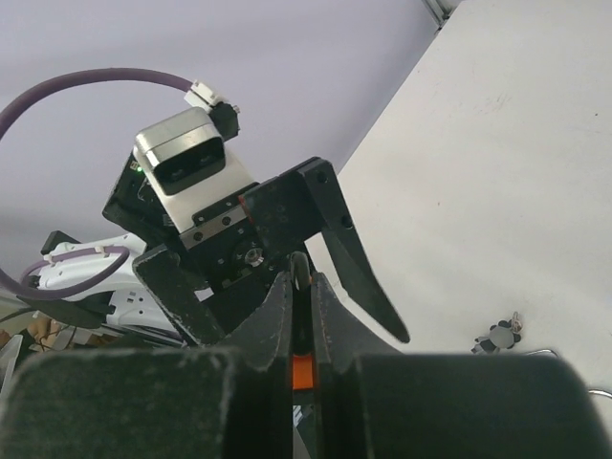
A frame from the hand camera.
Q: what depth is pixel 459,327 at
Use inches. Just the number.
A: 19.5
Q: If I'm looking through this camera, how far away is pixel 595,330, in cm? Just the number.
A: 39.0
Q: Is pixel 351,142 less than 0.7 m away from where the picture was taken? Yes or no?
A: no
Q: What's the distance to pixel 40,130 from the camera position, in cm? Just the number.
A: 63.2
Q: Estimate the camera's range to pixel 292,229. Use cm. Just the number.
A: 24.7
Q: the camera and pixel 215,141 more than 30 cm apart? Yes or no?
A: no
